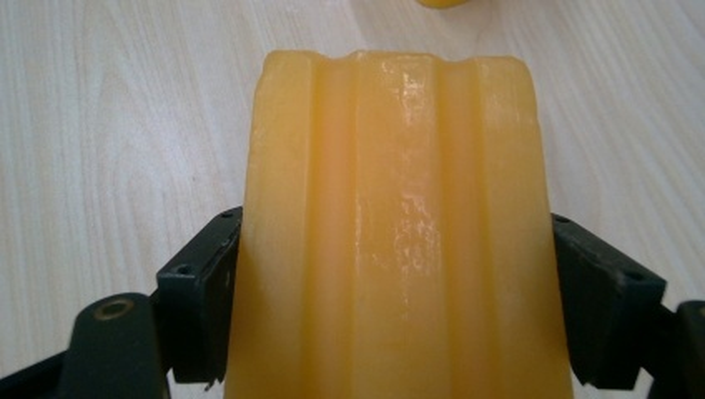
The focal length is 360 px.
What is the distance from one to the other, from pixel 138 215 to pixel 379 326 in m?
0.127

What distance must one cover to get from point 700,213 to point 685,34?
9.5 centimetres

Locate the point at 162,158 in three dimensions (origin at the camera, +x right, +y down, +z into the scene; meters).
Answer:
(-0.083, -0.018, 0.159)

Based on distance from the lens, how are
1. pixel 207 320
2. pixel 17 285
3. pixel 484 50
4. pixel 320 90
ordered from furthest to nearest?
1. pixel 484 50
2. pixel 17 285
3. pixel 320 90
4. pixel 207 320

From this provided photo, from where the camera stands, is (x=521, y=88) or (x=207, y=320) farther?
(x=521, y=88)

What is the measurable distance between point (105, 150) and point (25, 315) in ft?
0.238

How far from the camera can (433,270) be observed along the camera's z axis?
0.251 feet

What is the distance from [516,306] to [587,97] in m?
0.148

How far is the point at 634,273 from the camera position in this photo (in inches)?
2.49

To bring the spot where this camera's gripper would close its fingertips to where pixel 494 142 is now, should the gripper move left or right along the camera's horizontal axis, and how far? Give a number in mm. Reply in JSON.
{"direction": "right", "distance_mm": 25}

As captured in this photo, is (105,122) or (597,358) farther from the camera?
(105,122)

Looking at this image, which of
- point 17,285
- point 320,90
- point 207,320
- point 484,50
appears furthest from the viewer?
point 484,50

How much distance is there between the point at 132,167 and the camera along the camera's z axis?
0.157 m

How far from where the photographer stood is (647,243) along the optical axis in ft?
0.528

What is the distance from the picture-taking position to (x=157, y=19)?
0.174m

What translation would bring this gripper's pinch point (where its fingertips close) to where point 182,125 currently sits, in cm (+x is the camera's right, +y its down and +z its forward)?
(-8.5, -4.2, 5.0)

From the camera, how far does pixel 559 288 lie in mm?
77

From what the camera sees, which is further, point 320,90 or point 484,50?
point 484,50

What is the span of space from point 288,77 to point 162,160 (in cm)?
9.8

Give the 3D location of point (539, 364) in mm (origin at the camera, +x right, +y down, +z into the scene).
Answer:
(38, 33, 73)

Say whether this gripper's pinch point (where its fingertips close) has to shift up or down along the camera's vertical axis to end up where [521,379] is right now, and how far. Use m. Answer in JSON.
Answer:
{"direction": "down", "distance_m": 0.028}

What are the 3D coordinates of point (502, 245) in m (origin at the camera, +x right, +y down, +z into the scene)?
(0.033, 0.010, 0.078)

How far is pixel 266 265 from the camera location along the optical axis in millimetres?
77

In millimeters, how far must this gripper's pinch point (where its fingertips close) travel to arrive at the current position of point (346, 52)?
102

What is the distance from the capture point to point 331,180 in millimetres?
82

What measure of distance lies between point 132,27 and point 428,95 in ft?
0.528

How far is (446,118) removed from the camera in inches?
3.43
